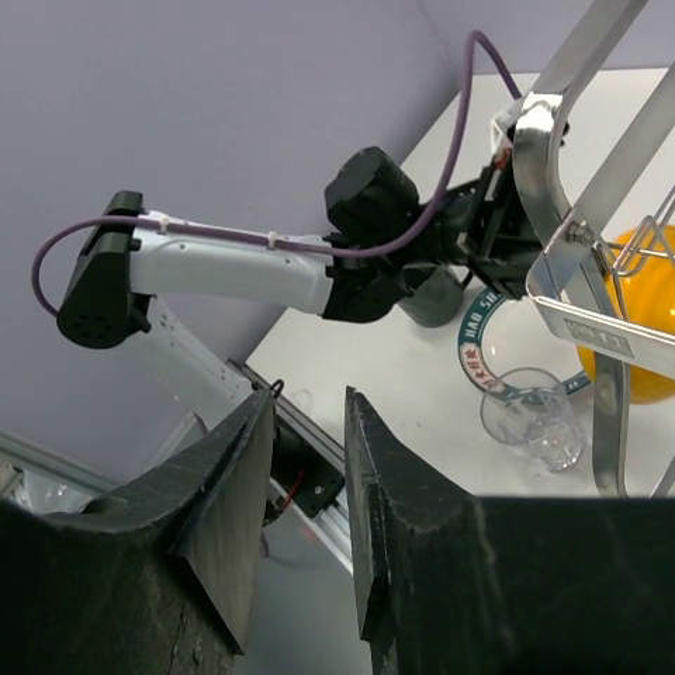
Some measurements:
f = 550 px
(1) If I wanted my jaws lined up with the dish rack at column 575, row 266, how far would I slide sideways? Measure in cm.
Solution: 12.6 cm right
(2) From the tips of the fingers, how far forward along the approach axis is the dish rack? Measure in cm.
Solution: roughly 11.7 cm
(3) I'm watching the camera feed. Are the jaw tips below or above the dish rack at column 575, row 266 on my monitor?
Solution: below
